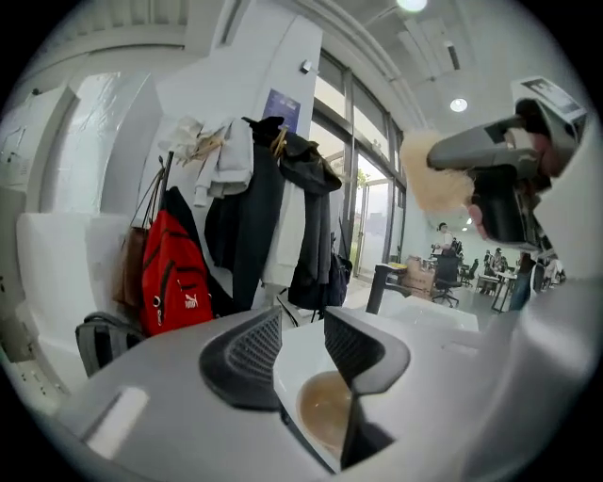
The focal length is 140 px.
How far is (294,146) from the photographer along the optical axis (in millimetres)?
566

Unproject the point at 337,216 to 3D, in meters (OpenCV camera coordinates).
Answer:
(0.275, -0.149, 0.994)

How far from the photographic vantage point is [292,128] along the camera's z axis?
1.015 meters

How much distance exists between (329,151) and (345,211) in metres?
0.956

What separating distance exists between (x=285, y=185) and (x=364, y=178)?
108.52 inches

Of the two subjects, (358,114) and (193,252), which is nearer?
(193,252)

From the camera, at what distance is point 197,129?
1.444ft

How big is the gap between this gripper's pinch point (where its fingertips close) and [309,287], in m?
0.792

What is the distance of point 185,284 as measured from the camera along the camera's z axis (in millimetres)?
428

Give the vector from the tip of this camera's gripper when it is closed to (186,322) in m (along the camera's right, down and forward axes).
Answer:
(-0.384, 0.229, 0.242)

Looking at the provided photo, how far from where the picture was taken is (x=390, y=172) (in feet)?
9.274

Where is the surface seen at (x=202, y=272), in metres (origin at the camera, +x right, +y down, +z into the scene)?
(-0.407, 0.147, 0.515)

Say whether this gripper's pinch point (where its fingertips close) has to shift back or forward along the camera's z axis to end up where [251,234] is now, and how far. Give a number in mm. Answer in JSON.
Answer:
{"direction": "forward", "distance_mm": 447}

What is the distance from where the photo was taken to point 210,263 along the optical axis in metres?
0.795

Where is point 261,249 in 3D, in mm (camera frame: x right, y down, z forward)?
(-160, 52, 579)

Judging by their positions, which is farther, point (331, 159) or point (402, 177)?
point (402, 177)

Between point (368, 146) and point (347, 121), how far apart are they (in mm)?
656

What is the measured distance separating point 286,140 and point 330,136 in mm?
1810

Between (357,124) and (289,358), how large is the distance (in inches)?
128.43

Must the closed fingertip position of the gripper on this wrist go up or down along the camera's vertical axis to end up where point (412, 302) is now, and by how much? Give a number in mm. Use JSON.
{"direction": "down", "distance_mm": 240}

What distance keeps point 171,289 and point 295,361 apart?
1.395ft

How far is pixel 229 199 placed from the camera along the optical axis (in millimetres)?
638

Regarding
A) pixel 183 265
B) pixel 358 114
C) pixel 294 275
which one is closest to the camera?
pixel 183 265

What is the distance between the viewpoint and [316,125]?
171.9 centimetres

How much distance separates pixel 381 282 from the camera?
0.383m

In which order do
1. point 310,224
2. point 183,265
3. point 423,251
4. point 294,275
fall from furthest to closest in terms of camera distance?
point 423,251 → point 294,275 → point 310,224 → point 183,265

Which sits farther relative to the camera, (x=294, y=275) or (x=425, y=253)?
(x=425, y=253)
